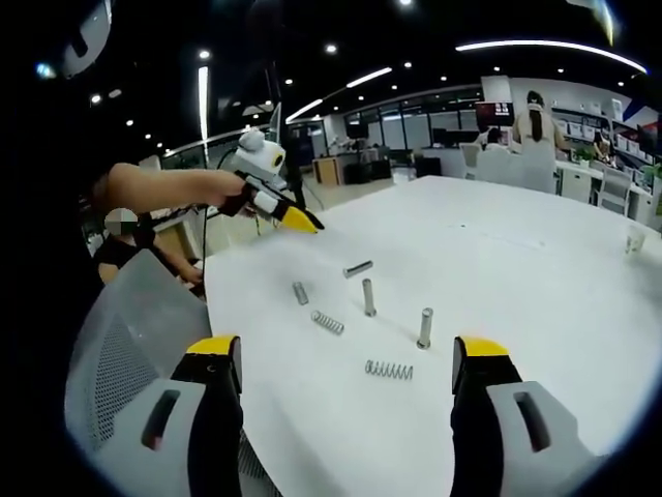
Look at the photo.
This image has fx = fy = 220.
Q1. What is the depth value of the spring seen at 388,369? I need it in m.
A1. 0.209 metres

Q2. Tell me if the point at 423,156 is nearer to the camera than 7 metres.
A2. yes

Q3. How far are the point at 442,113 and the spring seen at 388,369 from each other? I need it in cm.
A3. 543.1 centimetres

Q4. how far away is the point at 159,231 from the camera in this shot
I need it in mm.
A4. 1498 millimetres

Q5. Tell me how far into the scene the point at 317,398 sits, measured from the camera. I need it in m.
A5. 0.188 metres

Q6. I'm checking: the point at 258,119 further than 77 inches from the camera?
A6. yes

